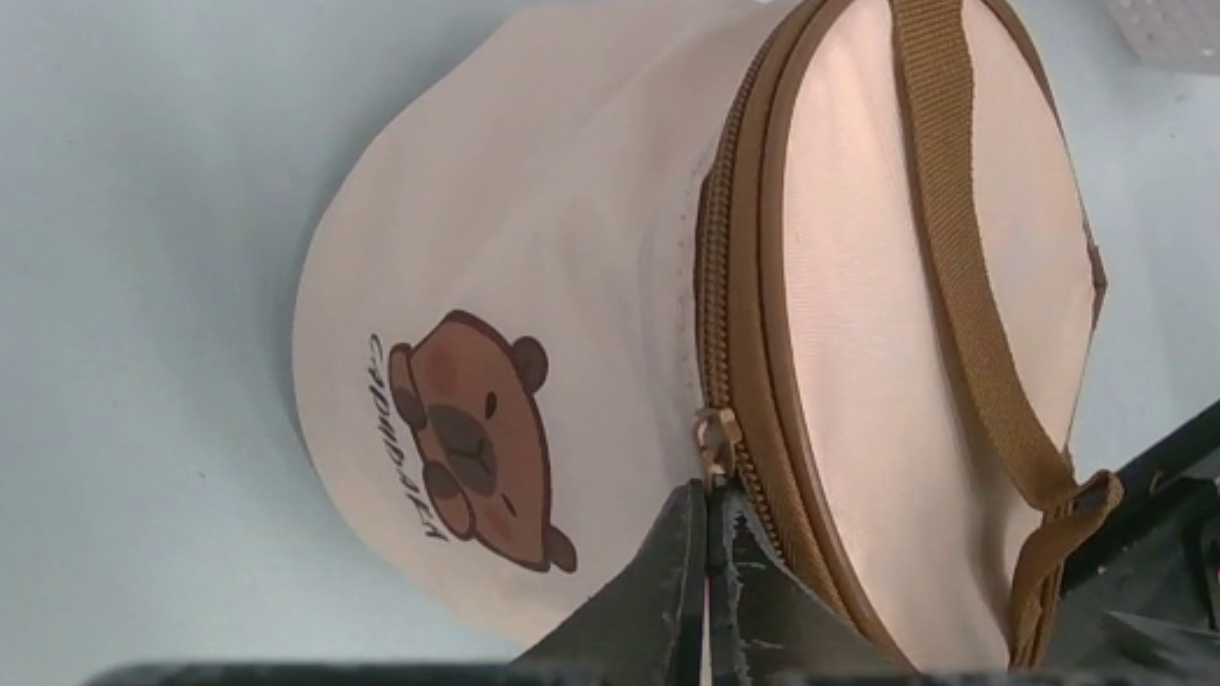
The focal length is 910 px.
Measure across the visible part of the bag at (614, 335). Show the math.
Physical span ≈ 22.4 cm
Opposite edges: (295, 360), (1100, 298)
Apparent span = sqrt((1100 - 295)^2 + (360 - 298)^2) = 807 px
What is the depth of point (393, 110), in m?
0.279
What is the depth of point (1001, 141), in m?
0.200
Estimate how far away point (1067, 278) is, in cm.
22.1
